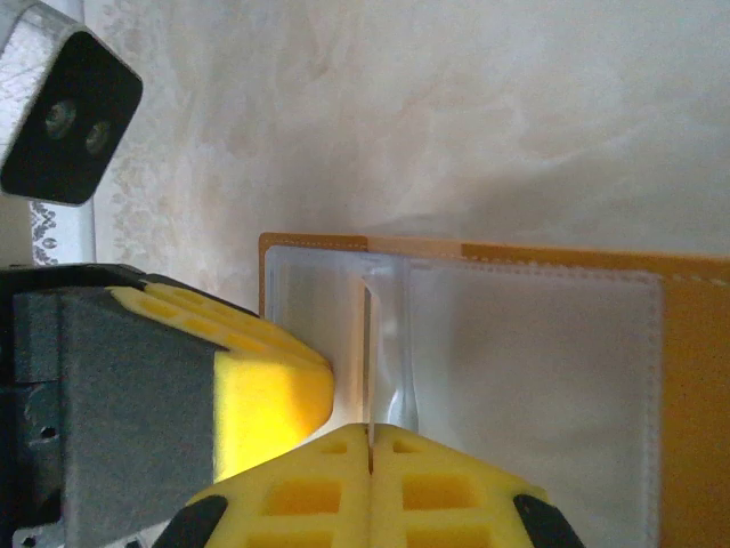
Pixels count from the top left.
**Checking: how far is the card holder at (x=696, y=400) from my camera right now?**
Roughly 7.2 centimetres.

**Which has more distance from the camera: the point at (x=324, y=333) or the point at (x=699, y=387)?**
The point at (x=324, y=333).

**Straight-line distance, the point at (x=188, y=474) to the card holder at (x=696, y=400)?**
Roughly 10.1 centimetres.

